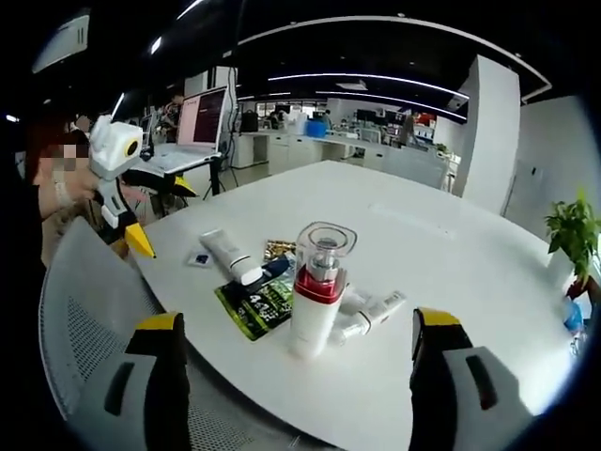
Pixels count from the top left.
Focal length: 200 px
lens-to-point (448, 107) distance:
3.49 meters
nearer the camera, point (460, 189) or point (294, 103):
point (460, 189)
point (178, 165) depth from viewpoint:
0.49 meters
